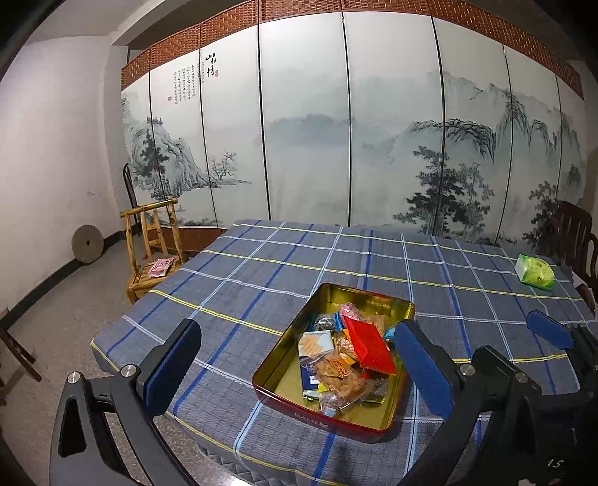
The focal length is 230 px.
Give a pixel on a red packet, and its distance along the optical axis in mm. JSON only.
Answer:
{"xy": [370, 346], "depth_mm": 276}

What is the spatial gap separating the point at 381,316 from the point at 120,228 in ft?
11.15

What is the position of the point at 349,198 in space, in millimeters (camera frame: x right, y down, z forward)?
(285, -309, 1230)

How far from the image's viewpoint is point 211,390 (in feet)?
0.90

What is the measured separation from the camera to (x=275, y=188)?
4.398 ft

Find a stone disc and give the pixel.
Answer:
[87, 245]

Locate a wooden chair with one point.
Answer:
[153, 247]

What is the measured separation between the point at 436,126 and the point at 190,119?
1.55 metres

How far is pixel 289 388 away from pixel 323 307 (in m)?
0.18

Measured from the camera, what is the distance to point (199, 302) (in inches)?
17.84

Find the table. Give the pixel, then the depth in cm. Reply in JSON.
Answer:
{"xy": [299, 262], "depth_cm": 58.8}

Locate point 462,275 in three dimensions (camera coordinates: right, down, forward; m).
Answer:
(0.425, 0.055, 0.483)

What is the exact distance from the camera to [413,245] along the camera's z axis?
2.090ft

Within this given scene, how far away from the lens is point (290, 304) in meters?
0.44

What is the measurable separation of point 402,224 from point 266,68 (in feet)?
3.90

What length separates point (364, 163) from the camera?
110.9cm

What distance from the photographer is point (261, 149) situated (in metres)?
1.25

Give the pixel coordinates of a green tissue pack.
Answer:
(535, 271)

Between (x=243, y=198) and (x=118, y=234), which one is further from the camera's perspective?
(x=118, y=234)

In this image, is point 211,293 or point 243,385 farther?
point 211,293

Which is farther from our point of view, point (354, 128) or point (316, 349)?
point (354, 128)

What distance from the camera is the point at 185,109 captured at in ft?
4.14
